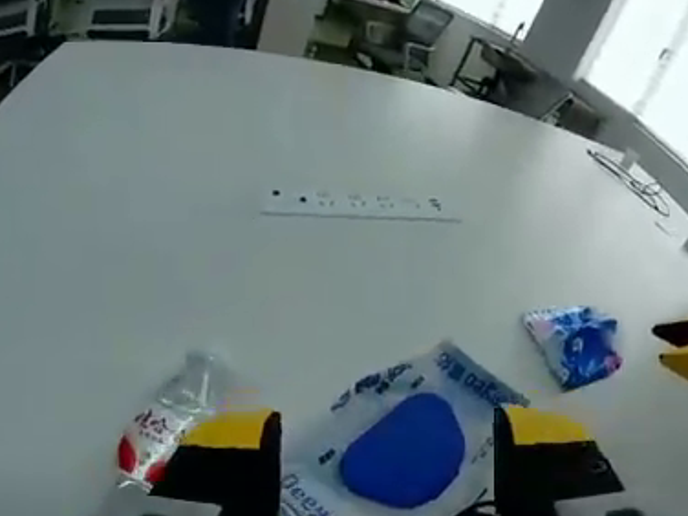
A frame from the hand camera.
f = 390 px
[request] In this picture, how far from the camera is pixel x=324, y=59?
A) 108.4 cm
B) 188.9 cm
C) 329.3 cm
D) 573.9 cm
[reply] C) 329.3 cm
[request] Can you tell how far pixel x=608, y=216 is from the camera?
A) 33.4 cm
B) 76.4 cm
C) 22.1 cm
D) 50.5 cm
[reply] B) 76.4 cm
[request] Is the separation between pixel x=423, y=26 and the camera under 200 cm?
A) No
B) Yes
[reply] A) No
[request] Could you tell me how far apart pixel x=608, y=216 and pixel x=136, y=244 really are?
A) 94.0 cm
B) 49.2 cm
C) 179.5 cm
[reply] A) 94.0 cm
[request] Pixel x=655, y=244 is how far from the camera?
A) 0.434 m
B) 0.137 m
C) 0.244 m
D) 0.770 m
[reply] D) 0.770 m
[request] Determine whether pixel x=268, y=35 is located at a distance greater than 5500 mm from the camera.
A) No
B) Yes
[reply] A) No
